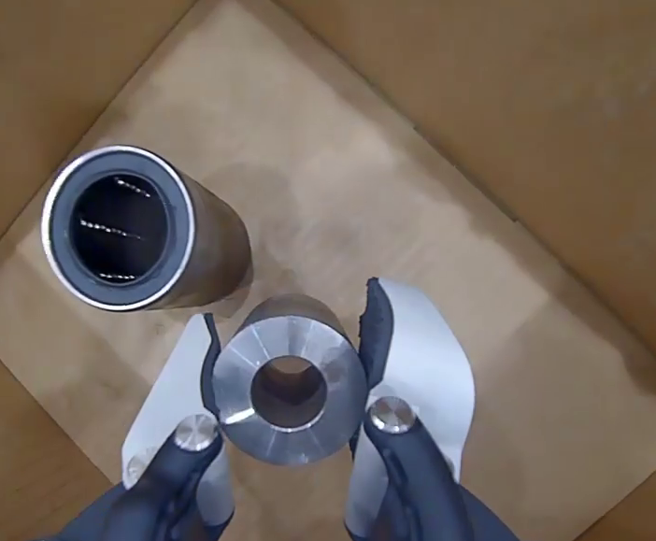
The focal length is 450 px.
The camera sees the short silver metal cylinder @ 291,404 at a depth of 10.0 cm.
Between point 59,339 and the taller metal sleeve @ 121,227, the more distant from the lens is point 59,339.
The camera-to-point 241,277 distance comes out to 19.6 cm.
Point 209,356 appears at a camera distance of 10.3 cm.
